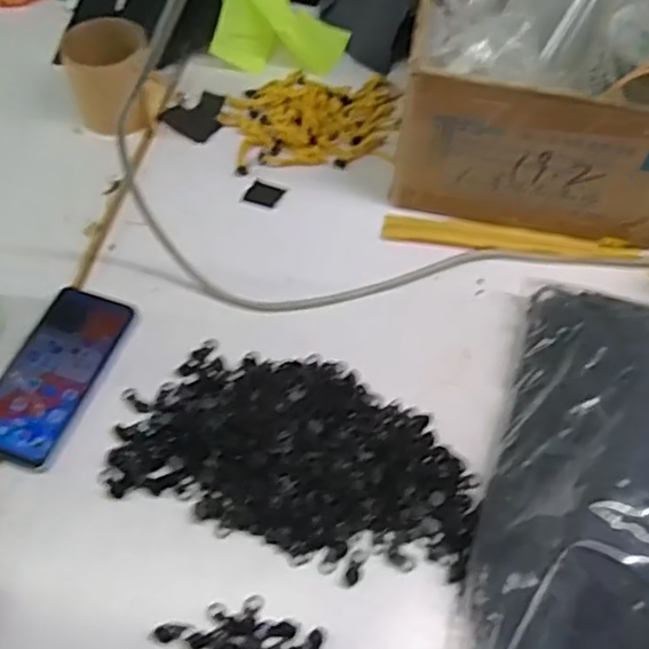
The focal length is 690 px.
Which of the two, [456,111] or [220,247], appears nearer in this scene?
[456,111]

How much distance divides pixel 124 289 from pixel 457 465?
0.323 m

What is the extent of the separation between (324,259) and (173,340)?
0.592ft

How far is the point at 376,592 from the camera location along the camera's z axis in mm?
472

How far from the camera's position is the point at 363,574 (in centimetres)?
47.9

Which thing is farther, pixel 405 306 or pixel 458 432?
pixel 405 306

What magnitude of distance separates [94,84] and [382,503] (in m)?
0.526

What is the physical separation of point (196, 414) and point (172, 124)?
1.211 feet

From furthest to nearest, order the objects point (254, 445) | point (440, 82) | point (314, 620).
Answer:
point (440, 82) > point (254, 445) > point (314, 620)

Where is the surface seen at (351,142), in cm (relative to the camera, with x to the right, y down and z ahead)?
(2.8, -18.5, 74.0)

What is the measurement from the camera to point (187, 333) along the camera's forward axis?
0.590 meters

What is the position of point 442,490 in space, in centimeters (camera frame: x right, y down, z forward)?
(8.6, 12.3, 50.2)

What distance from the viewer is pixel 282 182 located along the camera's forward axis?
2.329 feet

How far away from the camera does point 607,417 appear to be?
1.607ft

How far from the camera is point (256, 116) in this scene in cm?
75.5

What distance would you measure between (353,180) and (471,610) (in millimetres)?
436

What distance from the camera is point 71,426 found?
533 millimetres

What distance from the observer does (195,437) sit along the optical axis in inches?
20.26

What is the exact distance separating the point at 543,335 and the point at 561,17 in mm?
265

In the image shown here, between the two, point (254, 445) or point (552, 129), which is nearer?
point (254, 445)

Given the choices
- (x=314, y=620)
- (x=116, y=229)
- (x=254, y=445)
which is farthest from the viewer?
(x=116, y=229)

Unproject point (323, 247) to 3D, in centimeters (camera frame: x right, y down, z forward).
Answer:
(-0.2, -7.2, 68.9)

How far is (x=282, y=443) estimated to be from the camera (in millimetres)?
514
